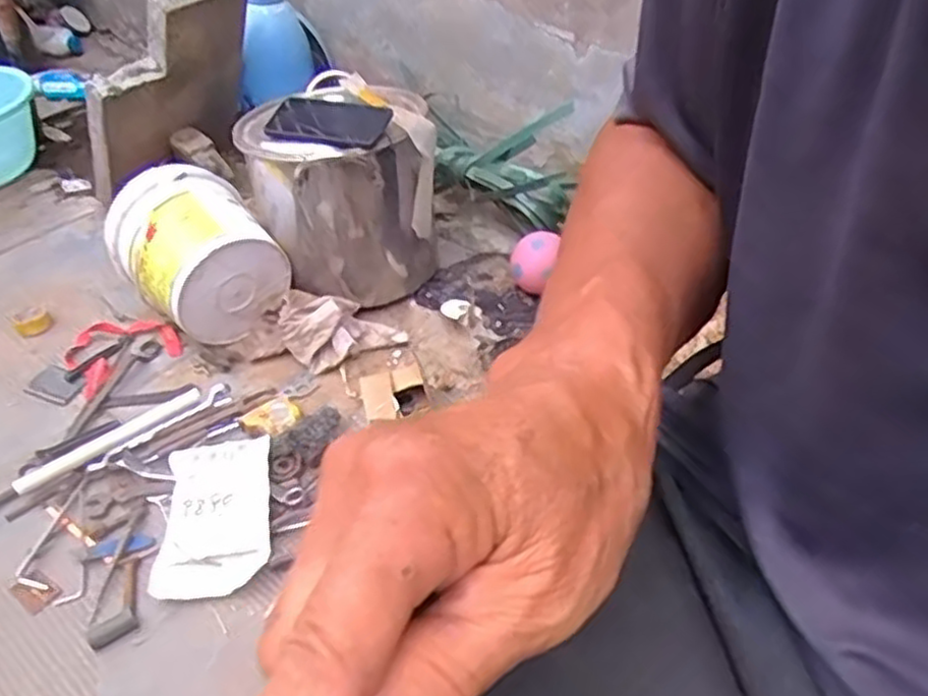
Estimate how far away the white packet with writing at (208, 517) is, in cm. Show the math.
Edges: (211, 444), (210, 598)
True size ≈ 17.4 cm
Size in the image = sqrt((211 - 210)^2 + (598 - 444)^2) = 154 px
Focal length ≈ 750 px
Distance = focal length * true size / size in the image = 750 * 17.4 / 154 = 84.7 cm
